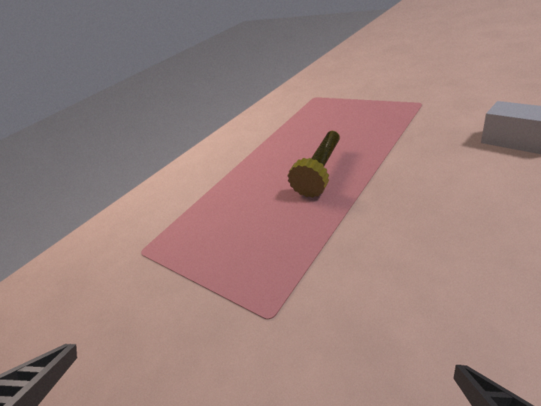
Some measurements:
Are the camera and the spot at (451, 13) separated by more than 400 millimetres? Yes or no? Yes
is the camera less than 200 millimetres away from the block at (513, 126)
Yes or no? No
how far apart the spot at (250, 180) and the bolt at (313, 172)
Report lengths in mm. Best guess: 117 millimetres.
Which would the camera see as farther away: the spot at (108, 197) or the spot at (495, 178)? The spot at (108, 197) is the farther one.
